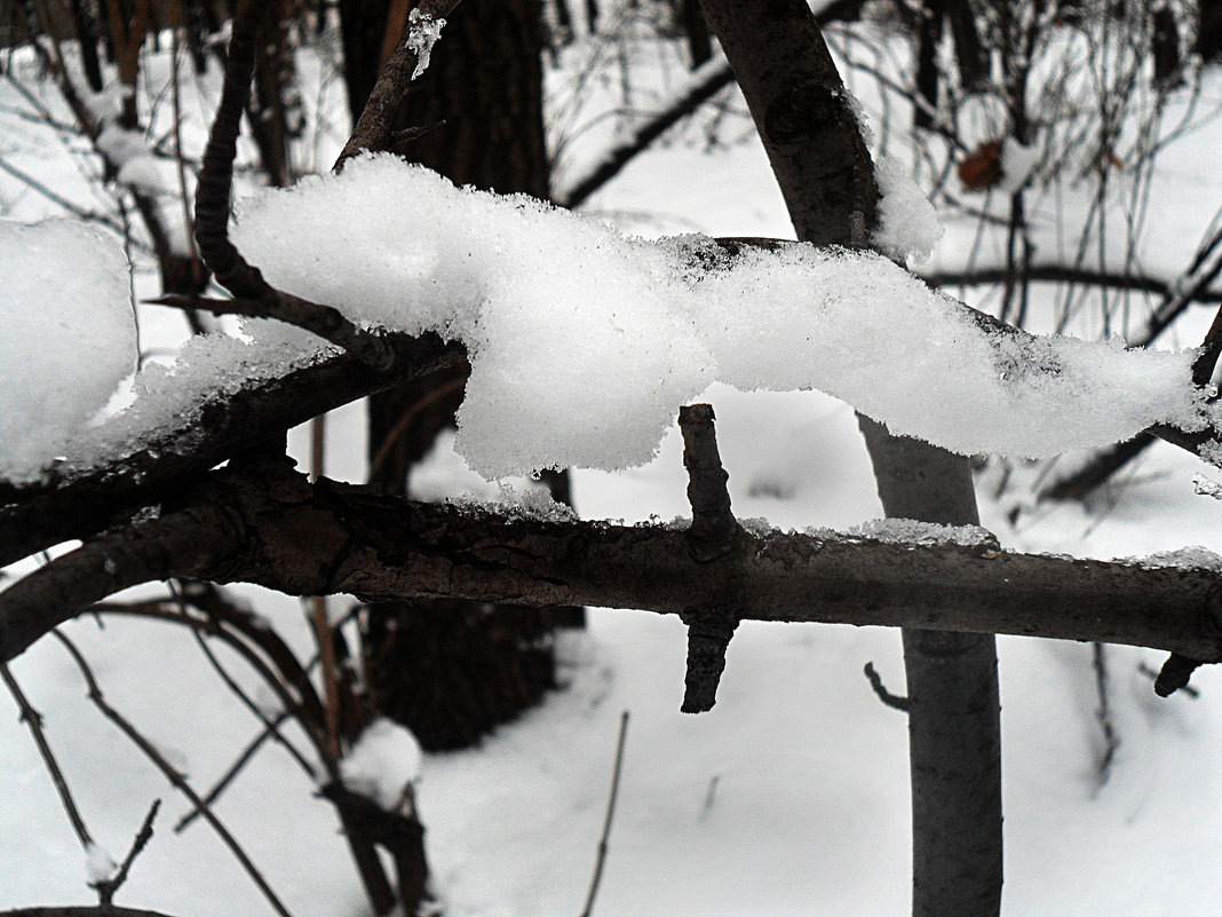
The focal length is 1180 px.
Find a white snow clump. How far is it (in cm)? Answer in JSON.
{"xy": [675, 324], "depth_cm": 44.7}
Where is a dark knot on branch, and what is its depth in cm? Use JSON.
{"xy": [706, 550], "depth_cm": 44.8}
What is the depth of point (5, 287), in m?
0.41
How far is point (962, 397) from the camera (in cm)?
46.5
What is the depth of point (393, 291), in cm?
44.0
